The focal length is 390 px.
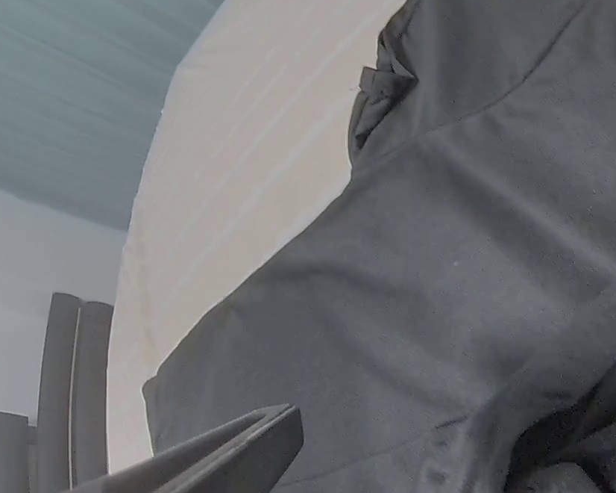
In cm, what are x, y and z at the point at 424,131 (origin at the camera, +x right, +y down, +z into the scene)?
(6.2, -6.4, 20.2)

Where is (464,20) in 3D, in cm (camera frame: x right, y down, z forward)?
(8.8, -14.3, 20.5)

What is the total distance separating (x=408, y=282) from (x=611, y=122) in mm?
122

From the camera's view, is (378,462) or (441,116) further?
(441,116)

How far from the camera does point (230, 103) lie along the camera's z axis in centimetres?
56.8

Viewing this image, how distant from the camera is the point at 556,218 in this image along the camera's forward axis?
128 mm

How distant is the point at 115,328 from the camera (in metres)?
0.826

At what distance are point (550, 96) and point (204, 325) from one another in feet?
1.099

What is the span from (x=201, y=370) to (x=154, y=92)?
1.763 meters

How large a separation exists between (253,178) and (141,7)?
153.4 centimetres

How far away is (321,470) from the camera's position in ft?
0.674

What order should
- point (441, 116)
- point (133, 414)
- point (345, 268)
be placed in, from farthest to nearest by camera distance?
1. point (133, 414)
2. point (345, 268)
3. point (441, 116)

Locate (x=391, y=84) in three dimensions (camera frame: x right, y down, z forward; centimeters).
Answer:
(4.8, -10.2, 23.0)

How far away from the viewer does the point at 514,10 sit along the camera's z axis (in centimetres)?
17.2

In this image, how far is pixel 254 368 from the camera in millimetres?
290

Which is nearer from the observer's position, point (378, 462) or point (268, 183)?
point (378, 462)

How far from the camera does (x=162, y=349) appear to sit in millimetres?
503

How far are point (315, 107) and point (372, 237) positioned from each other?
168 mm

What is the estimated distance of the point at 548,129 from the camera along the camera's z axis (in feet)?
0.465

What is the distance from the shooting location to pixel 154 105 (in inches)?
73.20

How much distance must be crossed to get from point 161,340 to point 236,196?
8.97 inches

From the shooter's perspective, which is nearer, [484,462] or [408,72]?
[484,462]

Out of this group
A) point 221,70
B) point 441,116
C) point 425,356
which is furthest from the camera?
point 221,70
